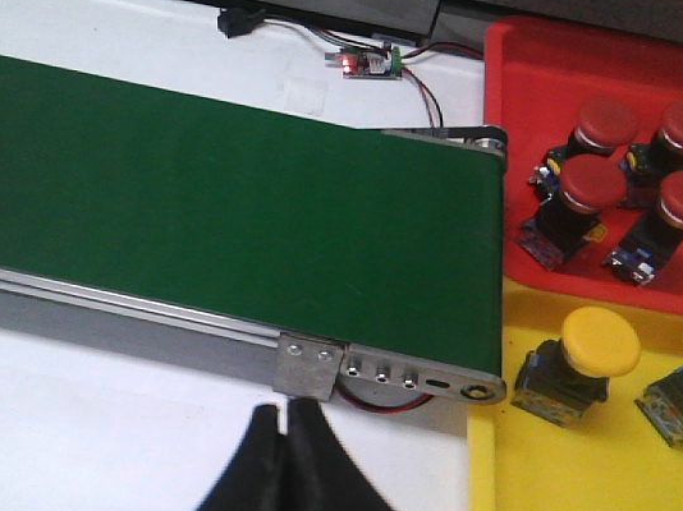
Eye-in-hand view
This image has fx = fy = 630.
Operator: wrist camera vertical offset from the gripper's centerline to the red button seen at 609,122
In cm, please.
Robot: From the hand camera's perspective, the red button seen at 609,122 is offset from the gripper centerline by 2.4 centimeters up.
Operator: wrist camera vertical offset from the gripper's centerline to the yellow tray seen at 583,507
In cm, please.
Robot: From the hand camera's perspective, the yellow tray is offset from the gripper centerline by 16.4 centimeters down.
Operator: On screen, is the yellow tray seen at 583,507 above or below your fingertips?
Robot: In the image, the yellow tray seen at 583,507 is below the fingertips.
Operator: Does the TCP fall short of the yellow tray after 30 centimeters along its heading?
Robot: no
